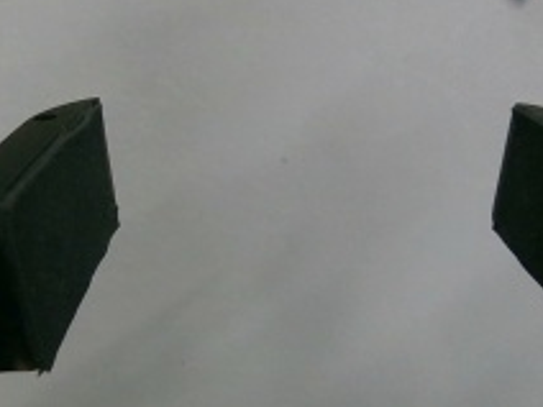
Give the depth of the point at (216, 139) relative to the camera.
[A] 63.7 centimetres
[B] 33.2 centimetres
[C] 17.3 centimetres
C

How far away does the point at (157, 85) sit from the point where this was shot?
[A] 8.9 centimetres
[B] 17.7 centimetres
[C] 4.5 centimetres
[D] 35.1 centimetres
B

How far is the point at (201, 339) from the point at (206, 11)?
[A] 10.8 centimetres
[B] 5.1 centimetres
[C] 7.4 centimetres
A

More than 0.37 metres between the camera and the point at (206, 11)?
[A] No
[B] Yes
A

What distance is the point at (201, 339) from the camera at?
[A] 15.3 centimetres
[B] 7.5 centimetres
A

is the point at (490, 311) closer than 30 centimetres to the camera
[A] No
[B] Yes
B

